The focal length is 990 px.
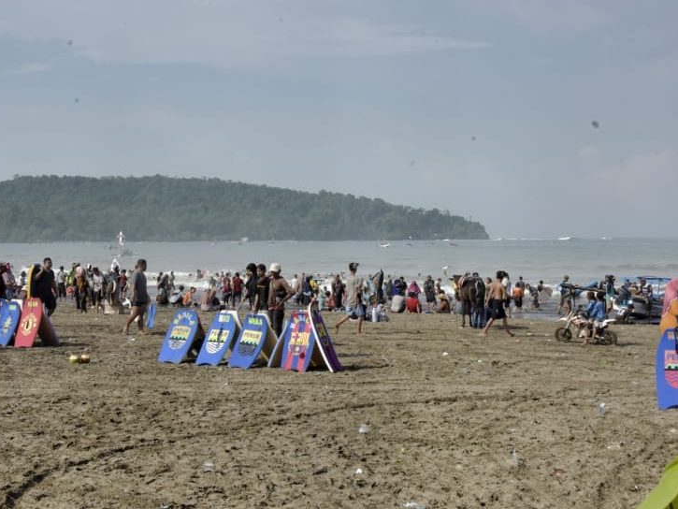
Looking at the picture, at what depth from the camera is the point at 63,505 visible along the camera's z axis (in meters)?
6.56

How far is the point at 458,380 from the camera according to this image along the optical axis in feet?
43.8

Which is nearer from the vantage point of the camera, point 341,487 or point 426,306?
point 341,487

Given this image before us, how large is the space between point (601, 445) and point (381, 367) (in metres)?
6.05

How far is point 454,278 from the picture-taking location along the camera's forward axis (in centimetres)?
3360

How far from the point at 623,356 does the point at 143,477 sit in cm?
1160

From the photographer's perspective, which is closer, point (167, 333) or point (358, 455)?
point (358, 455)

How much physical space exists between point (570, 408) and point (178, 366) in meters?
6.00

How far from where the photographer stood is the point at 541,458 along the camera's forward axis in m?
8.51

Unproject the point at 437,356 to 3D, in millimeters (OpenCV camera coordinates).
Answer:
(1625, 1703, 16529)

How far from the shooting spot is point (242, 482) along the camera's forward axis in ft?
24.3

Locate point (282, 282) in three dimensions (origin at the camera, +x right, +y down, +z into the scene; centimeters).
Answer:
(-97, 47, 1691)

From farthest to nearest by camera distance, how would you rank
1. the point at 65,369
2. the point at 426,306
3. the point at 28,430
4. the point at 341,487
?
the point at 426,306
the point at 65,369
the point at 28,430
the point at 341,487

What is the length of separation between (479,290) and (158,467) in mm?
16140

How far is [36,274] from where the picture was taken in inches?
703

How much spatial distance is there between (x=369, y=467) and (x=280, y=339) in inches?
251

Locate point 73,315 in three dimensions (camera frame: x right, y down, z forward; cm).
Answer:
(-737, 170, 2696)

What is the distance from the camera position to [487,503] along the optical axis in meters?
7.02

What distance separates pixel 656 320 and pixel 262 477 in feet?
71.5

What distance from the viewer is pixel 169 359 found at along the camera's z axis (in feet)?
48.9

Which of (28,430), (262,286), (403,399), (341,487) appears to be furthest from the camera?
(262,286)

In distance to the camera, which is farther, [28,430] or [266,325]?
[266,325]

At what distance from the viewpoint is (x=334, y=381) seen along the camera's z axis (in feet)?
42.9
